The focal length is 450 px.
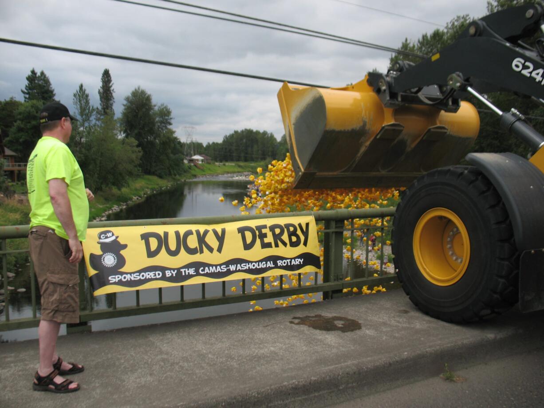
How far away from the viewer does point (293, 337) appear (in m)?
3.84

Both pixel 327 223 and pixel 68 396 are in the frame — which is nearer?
pixel 68 396

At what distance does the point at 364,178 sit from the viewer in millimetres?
5371

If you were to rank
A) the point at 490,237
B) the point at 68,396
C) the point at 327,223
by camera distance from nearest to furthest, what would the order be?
the point at 68,396
the point at 490,237
the point at 327,223

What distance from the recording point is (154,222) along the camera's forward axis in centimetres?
423

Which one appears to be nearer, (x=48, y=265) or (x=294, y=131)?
(x=48, y=265)

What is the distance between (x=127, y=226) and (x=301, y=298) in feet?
28.9

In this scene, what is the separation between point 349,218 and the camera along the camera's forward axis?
5.10 m

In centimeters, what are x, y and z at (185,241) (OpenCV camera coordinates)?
(-84, 36, 432)

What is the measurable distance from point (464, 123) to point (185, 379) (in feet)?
14.8

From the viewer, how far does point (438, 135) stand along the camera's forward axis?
525 centimetres

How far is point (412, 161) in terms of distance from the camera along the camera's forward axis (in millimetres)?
5531

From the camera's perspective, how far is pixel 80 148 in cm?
5400

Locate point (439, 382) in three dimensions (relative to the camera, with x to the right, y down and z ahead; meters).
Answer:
(1.24, 1.33, 3.30)

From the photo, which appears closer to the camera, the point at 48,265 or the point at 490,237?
the point at 48,265

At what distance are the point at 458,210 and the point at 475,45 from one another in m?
1.56

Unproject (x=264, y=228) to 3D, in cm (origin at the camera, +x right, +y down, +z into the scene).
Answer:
(-8, 26, 468)

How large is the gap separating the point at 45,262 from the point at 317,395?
201 cm

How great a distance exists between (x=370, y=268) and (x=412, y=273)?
47.9 ft

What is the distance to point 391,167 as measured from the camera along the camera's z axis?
5449 mm

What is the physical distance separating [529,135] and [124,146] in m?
60.0

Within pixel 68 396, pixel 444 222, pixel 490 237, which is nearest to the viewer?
pixel 68 396

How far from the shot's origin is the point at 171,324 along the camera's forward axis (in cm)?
421
